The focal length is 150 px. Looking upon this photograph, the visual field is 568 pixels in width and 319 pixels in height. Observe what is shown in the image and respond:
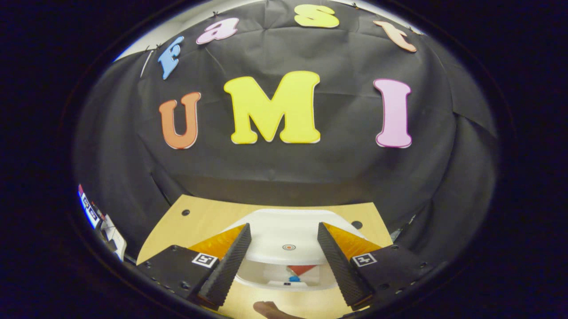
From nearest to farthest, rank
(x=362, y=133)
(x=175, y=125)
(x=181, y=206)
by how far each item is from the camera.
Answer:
1. (x=362, y=133)
2. (x=175, y=125)
3. (x=181, y=206)

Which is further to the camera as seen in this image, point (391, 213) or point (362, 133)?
point (391, 213)

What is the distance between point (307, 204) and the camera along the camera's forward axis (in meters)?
0.652

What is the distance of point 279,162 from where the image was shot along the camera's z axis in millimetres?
562

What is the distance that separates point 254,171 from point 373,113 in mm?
541

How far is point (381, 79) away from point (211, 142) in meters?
0.749

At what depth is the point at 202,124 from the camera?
523mm

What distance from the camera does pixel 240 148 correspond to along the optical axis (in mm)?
555

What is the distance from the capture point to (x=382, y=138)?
42.7cm

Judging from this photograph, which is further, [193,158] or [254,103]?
[193,158]

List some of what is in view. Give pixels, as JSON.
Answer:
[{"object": "lid", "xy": [284, 239]}, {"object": "pop can", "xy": [301, 269]}]

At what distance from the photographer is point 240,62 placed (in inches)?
15.30

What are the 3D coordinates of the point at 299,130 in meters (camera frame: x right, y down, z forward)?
(0.050, -0.137, 0.494)

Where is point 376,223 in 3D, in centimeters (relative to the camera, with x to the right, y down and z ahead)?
(42.2, 30.9, 50.3)

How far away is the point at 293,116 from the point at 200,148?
444mm

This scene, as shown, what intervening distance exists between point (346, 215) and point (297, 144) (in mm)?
439

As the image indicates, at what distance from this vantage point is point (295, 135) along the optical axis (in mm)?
504

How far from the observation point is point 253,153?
559 mm
